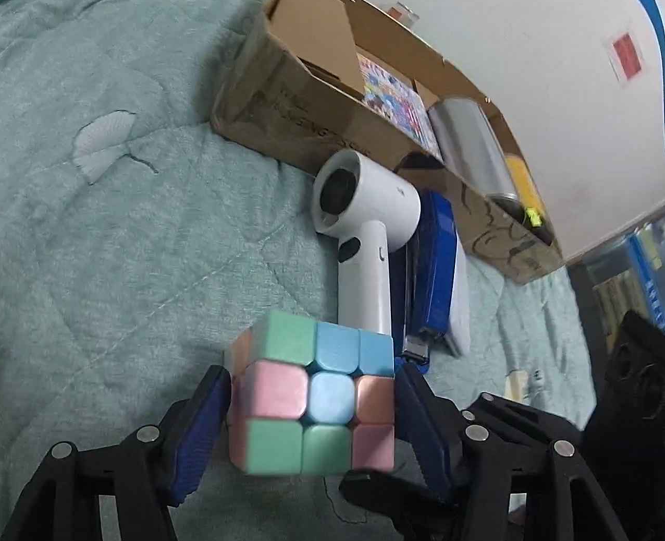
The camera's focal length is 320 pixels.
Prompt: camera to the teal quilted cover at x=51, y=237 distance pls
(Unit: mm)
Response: 114 mm

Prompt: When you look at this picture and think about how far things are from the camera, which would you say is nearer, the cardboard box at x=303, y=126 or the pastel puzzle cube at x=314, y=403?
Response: the pastel puzzle cube

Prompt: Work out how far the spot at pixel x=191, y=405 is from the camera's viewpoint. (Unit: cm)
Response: 8.7 cm

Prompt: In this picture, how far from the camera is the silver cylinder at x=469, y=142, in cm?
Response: 31.1 cm

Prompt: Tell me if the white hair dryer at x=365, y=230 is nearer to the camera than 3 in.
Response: no

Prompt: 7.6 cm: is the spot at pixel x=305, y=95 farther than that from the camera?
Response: yes

